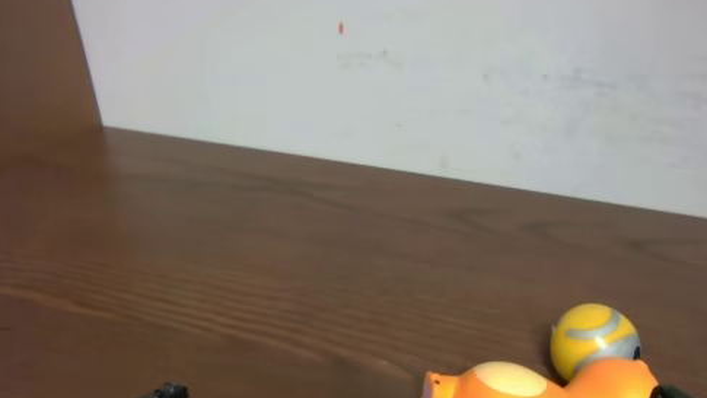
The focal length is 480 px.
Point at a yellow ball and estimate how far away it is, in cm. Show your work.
Position in the image: (596, 336)
Endpoints: (551, 350), (631, 324)
Size in pixels = √((631 − 551)² + (350 − 324)²) = 84 px
Real size ≈ 5.4 cm
Depth = focal length × real size / size in pixels = 480 × 5.4 / 84 = 30.9 cm
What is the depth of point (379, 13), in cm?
52.1
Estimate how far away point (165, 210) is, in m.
0.485
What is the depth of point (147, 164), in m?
0.575
